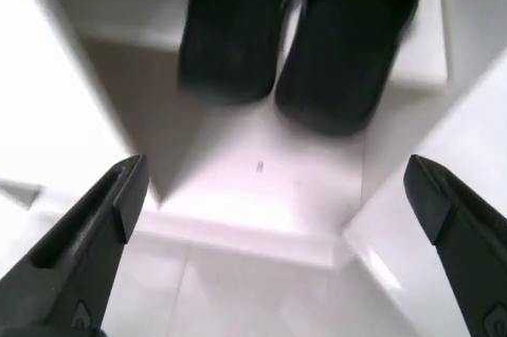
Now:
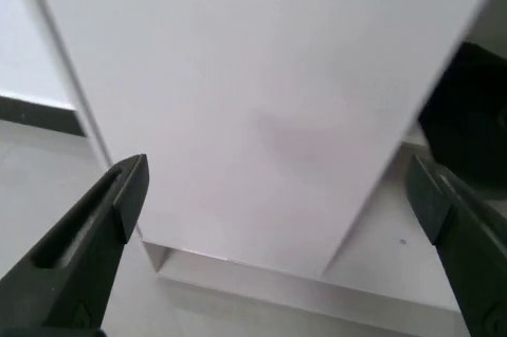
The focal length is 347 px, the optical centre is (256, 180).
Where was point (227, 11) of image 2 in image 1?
out of view
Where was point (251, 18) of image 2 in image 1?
out of view
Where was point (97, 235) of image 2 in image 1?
on the gripper
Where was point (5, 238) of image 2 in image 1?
out of view
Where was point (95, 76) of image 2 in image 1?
out of view
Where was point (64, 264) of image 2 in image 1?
on the gripper
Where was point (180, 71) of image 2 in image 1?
out of view
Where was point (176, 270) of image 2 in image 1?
[47, 208]
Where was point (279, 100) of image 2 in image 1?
out of view
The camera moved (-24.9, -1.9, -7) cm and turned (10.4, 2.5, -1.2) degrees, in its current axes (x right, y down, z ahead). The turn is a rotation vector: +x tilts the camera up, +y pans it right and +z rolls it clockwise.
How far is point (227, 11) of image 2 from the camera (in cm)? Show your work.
Match in image 1: out of view, so can't triangulate
Estimated depth ≈ 22.7 cm
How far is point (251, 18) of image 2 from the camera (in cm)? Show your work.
Match in image 1: out of view, so can't triangulate
Estimated depth ≈ 22.8 cm
